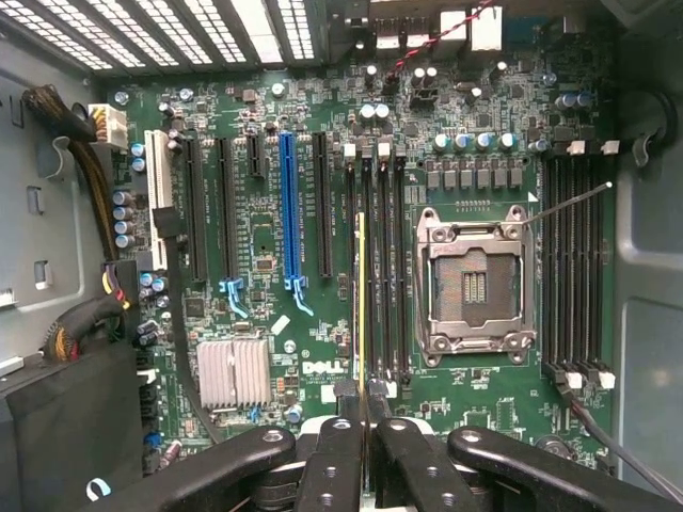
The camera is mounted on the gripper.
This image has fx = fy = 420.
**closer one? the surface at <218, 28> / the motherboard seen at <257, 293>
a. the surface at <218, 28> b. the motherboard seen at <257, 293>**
a

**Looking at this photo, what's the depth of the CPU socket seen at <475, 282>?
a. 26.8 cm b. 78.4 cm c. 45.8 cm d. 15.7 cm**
a

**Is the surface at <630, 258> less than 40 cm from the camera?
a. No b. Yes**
b

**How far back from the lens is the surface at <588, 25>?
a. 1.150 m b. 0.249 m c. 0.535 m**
b

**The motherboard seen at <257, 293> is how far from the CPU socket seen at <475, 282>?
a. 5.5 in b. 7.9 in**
a

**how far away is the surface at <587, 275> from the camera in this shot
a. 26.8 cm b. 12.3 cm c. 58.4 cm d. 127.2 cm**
a

